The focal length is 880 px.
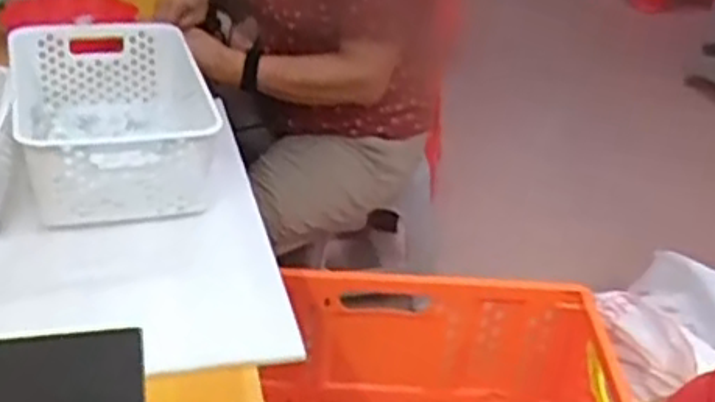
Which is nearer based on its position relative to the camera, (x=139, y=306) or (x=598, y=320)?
(x=139, y=306)

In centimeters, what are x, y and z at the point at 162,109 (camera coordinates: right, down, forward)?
(-25.8, -12.1, 116.2)

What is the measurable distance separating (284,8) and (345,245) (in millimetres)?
689

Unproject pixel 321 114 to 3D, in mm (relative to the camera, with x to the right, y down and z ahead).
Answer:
(-58, -140, 1416)

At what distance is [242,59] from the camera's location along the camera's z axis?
1315 mm

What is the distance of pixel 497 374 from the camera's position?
4.581 feet

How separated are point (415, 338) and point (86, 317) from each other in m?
0.606

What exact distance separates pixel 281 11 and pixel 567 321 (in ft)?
2.130

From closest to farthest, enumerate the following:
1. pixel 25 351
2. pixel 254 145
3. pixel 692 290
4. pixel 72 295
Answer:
pixel 25 351, pixel 72 295, pixel 692 290, pixel 254 145

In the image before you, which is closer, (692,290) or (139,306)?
(139,306)

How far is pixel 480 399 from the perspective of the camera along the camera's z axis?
1429 millimetres

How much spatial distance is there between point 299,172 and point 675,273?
26.71 inches

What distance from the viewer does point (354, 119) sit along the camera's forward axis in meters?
1.394

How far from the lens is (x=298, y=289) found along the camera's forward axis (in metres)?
1.294

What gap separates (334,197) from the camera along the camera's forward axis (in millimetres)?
1455

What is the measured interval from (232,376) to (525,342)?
69.0 cm

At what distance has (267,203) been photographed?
4.440 feet

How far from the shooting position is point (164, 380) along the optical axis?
0.771 m

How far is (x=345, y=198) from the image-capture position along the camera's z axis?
145.3 cm

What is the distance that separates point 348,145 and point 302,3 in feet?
0.755

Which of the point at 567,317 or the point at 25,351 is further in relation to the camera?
the point at 567,317

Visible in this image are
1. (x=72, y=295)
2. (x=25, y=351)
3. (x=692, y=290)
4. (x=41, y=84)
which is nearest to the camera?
(x=25, y=351)

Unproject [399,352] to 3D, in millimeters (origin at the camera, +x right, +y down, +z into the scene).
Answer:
(66, 237, 1367)
